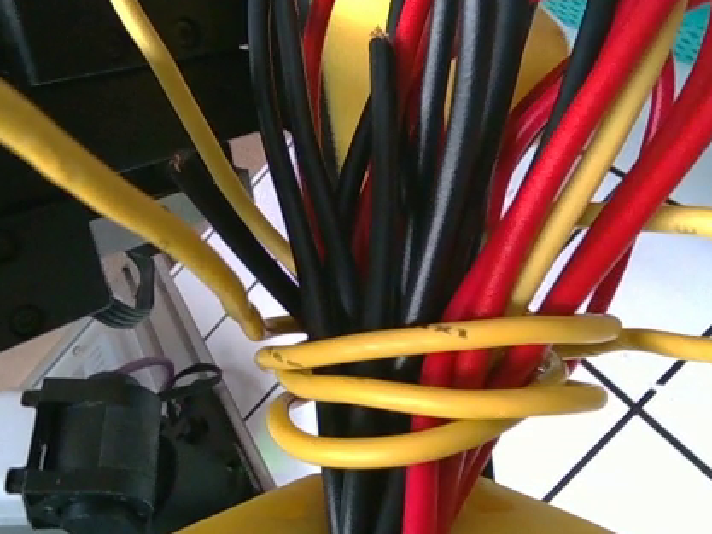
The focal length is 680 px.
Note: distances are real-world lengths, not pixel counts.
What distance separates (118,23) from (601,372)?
1.010 feet

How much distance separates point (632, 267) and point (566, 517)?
0.328 metres

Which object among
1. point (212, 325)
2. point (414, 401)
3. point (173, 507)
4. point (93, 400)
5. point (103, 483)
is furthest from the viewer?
point (212, 325)

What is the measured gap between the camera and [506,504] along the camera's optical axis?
7.8 cm

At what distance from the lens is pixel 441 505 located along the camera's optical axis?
0.210ft

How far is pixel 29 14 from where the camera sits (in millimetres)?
116

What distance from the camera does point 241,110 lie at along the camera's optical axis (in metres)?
0.152

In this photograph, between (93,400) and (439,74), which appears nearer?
(439,74)

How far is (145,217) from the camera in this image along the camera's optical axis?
7.6 cm

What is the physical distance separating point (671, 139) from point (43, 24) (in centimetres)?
10.5

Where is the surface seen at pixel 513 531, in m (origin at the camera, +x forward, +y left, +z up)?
(0.072, -0.017, -0.028)

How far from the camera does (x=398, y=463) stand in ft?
0.200

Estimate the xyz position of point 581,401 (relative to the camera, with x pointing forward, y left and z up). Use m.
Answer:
(0.066, -0.022, -0.013)

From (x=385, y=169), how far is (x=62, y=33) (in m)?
0.079

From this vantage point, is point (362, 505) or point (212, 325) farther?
point (212, 325)

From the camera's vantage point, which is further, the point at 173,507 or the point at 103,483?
the point at 173,507

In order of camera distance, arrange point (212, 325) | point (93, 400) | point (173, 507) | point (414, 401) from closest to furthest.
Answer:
point (414, 401) → point (93, 400) → point (173, 507) → point (212, 325)

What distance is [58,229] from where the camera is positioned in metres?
0.127

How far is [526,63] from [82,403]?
0.349 meters

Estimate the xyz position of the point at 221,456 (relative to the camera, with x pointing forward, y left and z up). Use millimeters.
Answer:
(477, 95, -133)

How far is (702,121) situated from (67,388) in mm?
386

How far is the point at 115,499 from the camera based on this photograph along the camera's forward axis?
0.364 metres

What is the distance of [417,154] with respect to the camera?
7.2 centimetres
